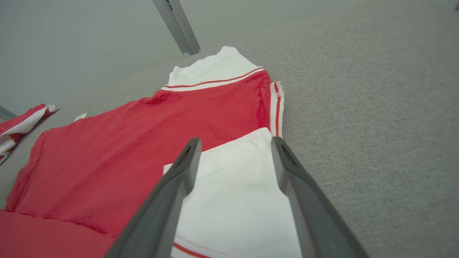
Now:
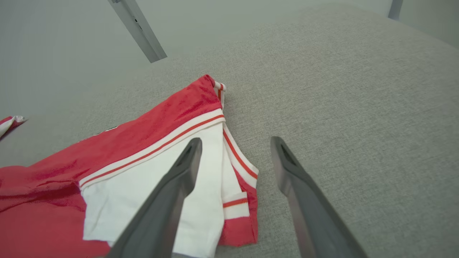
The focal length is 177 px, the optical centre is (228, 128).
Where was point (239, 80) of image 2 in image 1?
[304, 95]
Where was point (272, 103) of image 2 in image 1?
[355, 134]
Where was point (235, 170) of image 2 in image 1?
hidden
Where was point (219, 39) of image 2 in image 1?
[269, 36]
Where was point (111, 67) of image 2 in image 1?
[142, 56]
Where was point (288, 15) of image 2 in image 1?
[355, 11]
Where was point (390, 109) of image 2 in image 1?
out of view
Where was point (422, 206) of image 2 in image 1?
out of view
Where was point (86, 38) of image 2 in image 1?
[119, 25]
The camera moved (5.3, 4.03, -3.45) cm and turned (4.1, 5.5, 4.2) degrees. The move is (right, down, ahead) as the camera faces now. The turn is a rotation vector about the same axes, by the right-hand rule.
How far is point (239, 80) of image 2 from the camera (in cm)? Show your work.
Same point in image 1: (304, 95)
Lens distortion: small
Without the rotation = (304, 95) rotated by (-4.1, -5.5, -4.2) degrees = (282, 104)
Disparity in x = 282 - 239 = 43 px
Pixels from centre = 282 - 228 = 54 px
Depth = (focal length * move right - pixels from centre * move ahead) / disparity = (177 * 5.3 - 54 * (-3.45)) / 43 = (938.1 - (-186.3)) / 43 = 1124.4 / 43 = 26.1 cm
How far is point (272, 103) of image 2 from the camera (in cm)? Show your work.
Same point in image 1: (355, 134)
Lens distortion: small
Without the rotation = (355, 134) rotated by (-4.1, -5.5, -4.2) degrees = (332, 138)
Disparity in x = 332 - 272 = 60 px
Pixels from centre = 332 - 228 = 104 px
Depth = (focal length * move right - pixels from centre * move ahead) / disparity = (177 * 5.3 - 104 * (-3.45)) / 60 = (938.1 - (-358.8)) / 60 = 1296.9 / 60 = 21.6 cm
